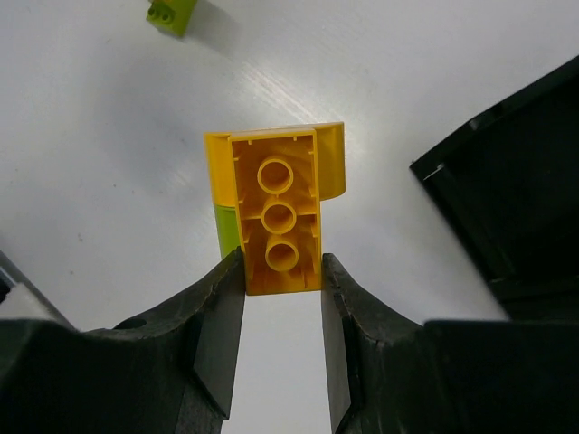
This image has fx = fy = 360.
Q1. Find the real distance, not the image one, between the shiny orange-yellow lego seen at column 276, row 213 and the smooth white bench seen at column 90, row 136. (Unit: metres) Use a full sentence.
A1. The distance separating the shiny orange-yellow lego seen at column 276, row 213 and the smooth white bench seen at column 90, row 136 is roughly 0.33 metres.

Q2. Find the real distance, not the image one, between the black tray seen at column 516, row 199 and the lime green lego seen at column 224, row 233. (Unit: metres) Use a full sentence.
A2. The distance separating the black tray seen at column 516, row 199 and the lime green lego seen at column 224, row 233 is roughly 0.24 metres.

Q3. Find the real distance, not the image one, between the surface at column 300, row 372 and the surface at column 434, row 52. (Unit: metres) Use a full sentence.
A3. The distance separating the surface at column 300, row 372 and the surface at column 434, row 52 is roughly 0.30 metres.

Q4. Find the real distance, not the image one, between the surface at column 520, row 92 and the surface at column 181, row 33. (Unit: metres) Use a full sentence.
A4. The distance separating the surface at column 520, row 92 and the surface at column 181, row 33 is roughly 0.30 metres.

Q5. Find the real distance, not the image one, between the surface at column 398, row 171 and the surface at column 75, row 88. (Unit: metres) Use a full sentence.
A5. The distance separating the surface at column 398, row 171 and the surface at column 75, row 88 is roughly 0.35 metres.

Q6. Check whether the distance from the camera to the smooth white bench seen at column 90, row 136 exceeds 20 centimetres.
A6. Yes

